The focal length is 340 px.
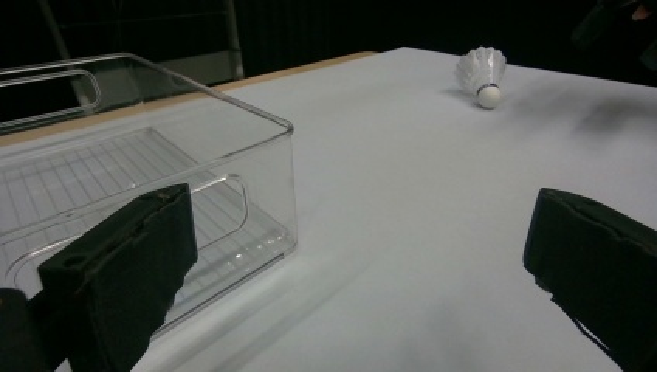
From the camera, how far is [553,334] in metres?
0.159

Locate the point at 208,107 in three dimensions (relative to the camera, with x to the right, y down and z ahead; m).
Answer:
(-0.082, -0.054, 0.229)

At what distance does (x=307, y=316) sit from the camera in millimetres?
166

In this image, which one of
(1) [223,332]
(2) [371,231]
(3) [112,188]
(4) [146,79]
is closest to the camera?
(1) [223,332]

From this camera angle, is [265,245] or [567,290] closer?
[567,290]

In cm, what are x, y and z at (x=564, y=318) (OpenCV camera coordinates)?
(11.7, 6.5, 16.5)

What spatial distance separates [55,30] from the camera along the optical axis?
4.414 feet

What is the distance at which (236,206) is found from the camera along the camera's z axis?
24.0 cm

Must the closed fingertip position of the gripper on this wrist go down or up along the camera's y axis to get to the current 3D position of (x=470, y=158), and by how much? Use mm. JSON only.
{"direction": "up", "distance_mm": 32}

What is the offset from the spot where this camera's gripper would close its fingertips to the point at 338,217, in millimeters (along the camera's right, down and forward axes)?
(-3, 14, 117)

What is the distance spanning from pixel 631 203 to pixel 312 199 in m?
0.236

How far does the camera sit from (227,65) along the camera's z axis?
162.5cm

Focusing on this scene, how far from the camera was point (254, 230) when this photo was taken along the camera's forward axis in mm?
174

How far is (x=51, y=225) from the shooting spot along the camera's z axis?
4.17 inches

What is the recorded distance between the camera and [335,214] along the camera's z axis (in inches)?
9.21

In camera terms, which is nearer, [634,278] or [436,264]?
[634,278]

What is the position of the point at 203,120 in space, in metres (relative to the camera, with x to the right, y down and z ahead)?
(-0.090, -0.048, 0.242)

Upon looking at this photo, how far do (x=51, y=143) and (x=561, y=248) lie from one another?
1.348ft

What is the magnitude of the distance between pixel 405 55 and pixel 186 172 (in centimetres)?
59.0

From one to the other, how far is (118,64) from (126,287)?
332 millimetres

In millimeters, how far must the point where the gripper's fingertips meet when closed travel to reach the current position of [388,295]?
84

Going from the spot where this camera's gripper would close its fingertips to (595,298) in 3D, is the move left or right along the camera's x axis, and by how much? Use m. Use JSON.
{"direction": "right", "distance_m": 0.045}

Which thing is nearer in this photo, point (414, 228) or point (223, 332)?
point (223, 332)

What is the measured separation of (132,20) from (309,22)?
2.511ft

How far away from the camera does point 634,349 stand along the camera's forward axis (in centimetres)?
6.2

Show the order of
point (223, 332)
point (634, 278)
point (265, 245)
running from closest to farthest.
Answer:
1. point (634, 278)
2. point (223, 332)
3. point (265, 245)

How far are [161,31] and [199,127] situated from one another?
1.529m
